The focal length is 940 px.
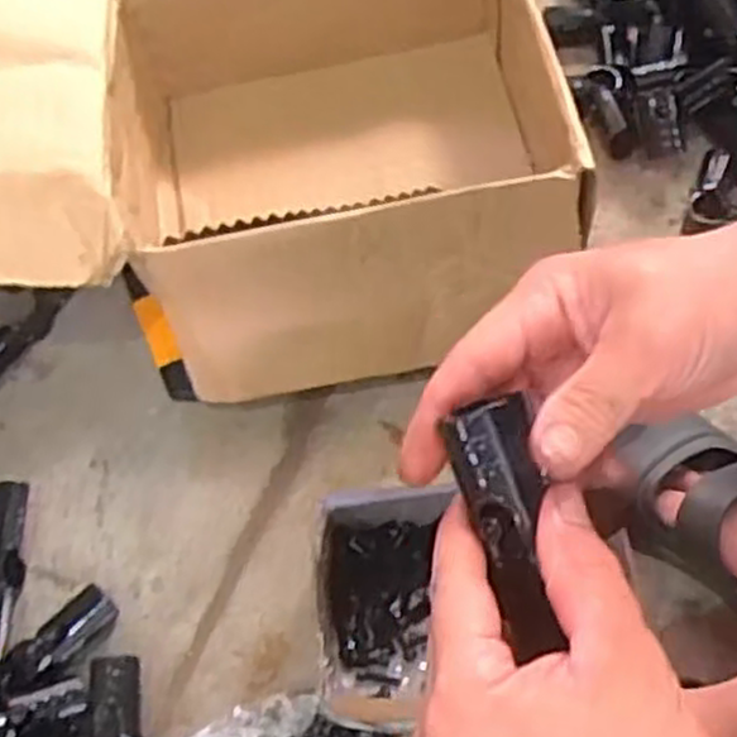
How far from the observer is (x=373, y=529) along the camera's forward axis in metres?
0.683

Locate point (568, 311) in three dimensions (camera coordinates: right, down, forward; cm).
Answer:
(7.5, -2.1, 34.7)

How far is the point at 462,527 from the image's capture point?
32.7 centimetres

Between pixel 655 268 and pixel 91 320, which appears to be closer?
pixel 655 268

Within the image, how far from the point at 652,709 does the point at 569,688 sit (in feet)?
0.085

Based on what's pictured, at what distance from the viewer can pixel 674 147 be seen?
2.548ft

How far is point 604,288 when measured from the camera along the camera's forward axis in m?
0.336

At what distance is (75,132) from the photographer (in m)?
0.740

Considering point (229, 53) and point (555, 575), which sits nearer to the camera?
point (555, 575)

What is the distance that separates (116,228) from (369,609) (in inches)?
13.09

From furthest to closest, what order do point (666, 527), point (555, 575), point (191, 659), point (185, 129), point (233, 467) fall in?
point (185, 129), point (233, 467), point (191, 659), point (666, 527), point (555, 575)

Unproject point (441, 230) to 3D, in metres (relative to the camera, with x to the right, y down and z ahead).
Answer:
(0.053, -0.098, 0.672)

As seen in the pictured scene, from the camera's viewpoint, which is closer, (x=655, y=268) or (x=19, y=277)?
(x=655, y=268)

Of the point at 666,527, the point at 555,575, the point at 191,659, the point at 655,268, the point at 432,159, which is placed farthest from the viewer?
the point at 432,159

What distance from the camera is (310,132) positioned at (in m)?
0.941

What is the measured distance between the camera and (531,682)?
0.283 meters

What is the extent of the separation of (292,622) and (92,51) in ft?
1.568

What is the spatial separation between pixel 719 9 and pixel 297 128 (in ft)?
1.335

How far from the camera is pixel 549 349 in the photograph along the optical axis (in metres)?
0.352

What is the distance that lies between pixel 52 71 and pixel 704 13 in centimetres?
54.6

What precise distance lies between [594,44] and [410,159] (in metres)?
0.210

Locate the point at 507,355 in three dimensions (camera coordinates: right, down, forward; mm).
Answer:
(52, -5, 347)

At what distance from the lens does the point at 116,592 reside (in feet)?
2.345
